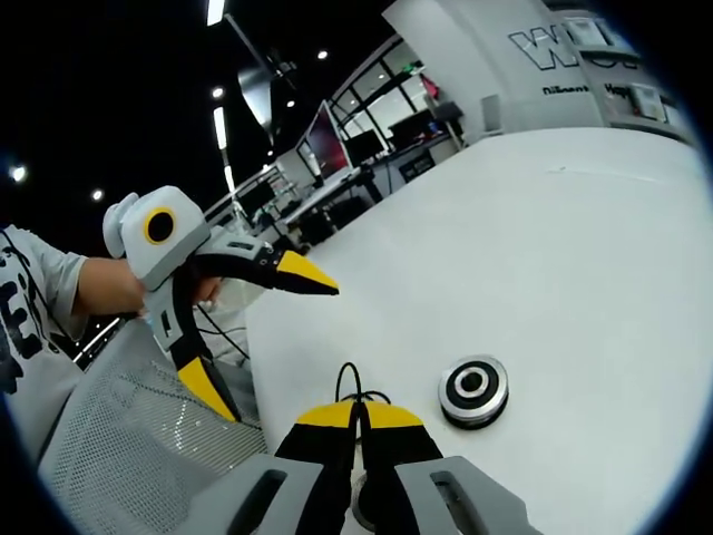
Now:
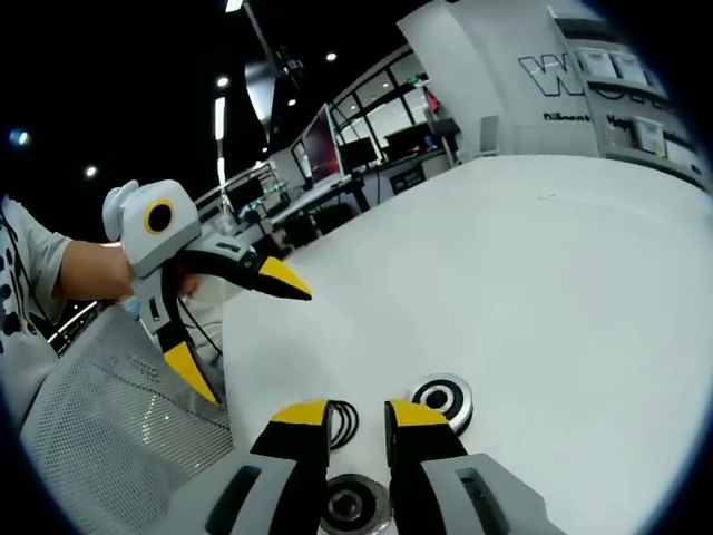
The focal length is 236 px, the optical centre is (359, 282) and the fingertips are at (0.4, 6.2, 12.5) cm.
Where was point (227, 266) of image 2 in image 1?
[243, 267]
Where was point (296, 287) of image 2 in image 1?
[320, 281]
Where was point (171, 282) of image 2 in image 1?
[183, 291]
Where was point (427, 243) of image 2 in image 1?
[444, 227]
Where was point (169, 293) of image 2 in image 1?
[182, 304]
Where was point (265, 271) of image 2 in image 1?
[284, 267]
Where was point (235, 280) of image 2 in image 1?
[254, 280]
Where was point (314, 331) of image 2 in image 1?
[342, 325]
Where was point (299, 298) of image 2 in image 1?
[325, 293]
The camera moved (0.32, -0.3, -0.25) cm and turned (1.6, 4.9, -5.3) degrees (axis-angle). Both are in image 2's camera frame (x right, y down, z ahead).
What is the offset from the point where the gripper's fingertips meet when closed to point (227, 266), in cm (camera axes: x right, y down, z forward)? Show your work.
Same point in image 1: (243, 267)
Lens distortion: too large to triangulate
Depth ≈ 18.2 cm
Right of the camera ≈ -11.4 cm
Down from the camera ≈ -1.4 cm
Offset = (right, down, depth) - fingertips = (-11.4, -1.4, 18.2) - (0.4, 6.2, 12.5) = (-11.8, -7.6, 5.7) cm
Between the fingers? no
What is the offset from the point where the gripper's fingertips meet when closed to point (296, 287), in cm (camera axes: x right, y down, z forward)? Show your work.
Same point in image 1: (320, 281)
Lens distortion: small
Corrected for the turn = (320, 281) rotated by (-1.6, -4.9, 5.3) degrees = (299, 283)
Parallax in y = 283 - 287 = -4 px, too small to triangulate
Depth ≈ 18.2 cm
Right of the camera = (x - centre x) × depth / focal length = (296 - 359) × 18.2 / 236 = -4.9 cm
Down from the camera = (y - centre y) × depth / focal length = (287 - 282) × 18.2 / 236 = 0.4 cm
Offset = (right, down, depth) - fingertips = (-4.9, 0.4, 18.2) - (0.4, 6.2, 12.5) = (-5.3, -5.8, 5.7) cm
Between the fingers? no
